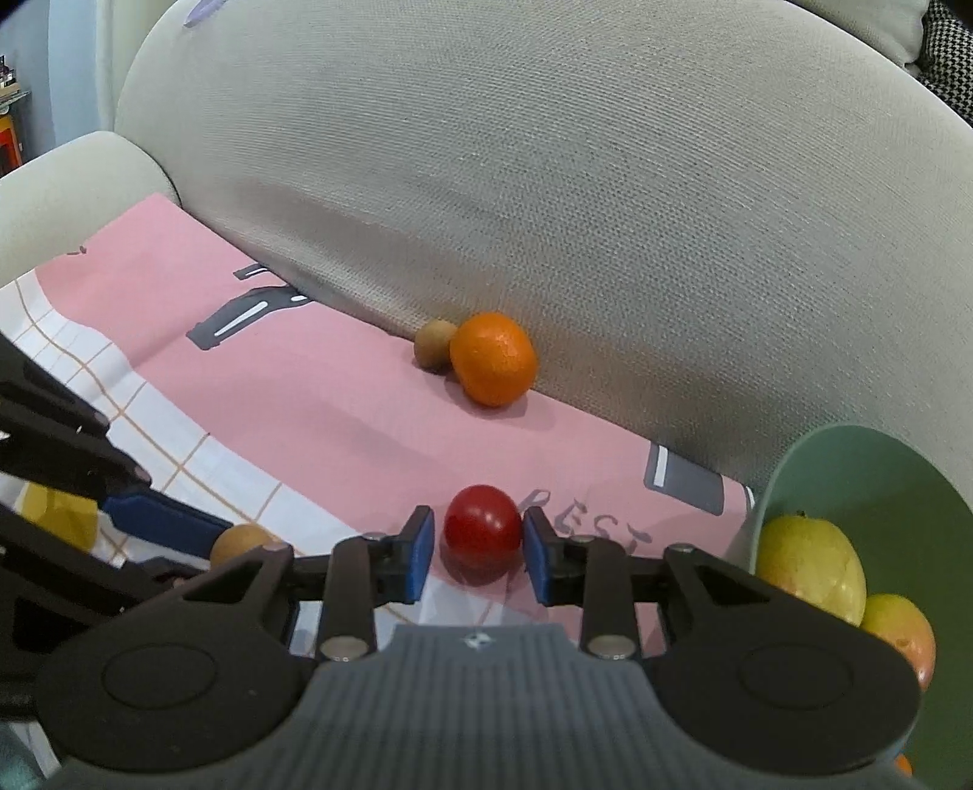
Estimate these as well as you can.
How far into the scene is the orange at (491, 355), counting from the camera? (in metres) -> 0.208 metres
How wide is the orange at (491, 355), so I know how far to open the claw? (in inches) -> 1.5 inches
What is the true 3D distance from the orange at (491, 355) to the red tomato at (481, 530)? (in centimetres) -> 9.5 centimetres
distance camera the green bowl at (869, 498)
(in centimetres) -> 15.8 centimetres
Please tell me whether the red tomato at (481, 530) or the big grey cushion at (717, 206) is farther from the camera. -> the big grey cushion
